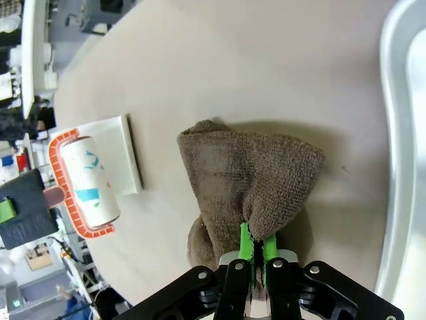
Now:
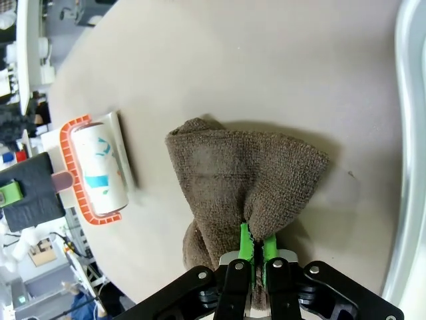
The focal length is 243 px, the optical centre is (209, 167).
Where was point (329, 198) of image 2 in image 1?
[325, 190]
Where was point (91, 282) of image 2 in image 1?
[87, 288]
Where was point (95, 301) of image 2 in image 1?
[91, 307]
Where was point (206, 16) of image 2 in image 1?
[216, 27]
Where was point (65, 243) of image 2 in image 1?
[62, 248]
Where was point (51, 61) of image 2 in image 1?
[54, 66]
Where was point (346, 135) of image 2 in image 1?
[339, 133]
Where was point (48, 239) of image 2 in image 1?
[45, 244]
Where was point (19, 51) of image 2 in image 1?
[24, 56]
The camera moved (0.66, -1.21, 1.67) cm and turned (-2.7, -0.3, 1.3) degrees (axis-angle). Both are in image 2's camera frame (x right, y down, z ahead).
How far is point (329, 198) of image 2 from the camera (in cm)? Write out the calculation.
In image 1: (325, 190)
Lens distortion: too large to triangulate
Depth by eye: about 13.7 cm
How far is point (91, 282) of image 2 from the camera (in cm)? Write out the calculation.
In image 1: (87, 288)
Lens distortion: too large to triangulate
Depth by eye: about 184.7 cm
